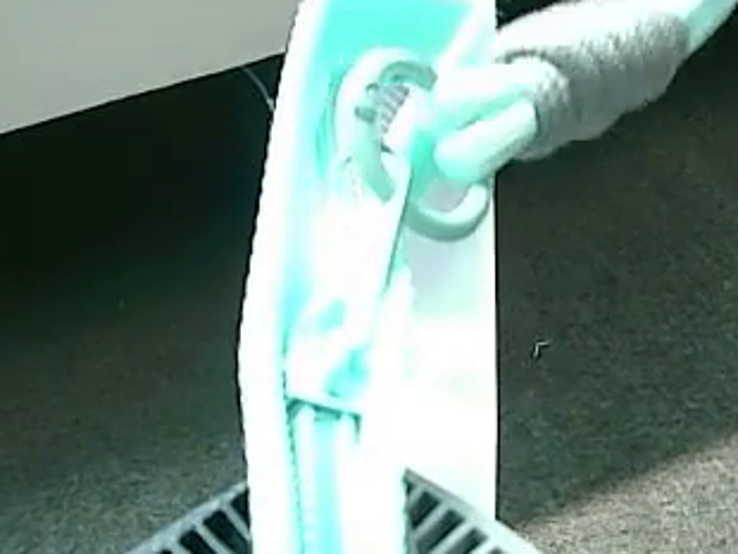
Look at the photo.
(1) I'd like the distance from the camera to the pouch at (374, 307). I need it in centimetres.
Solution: 13.4
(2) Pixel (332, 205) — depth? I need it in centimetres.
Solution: 14.5
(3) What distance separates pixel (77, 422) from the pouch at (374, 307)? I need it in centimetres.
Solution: 26.6
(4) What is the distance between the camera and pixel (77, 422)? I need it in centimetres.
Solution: 37.5
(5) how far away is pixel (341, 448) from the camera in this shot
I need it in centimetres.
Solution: 12.4
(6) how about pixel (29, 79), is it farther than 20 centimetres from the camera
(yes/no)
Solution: Yes
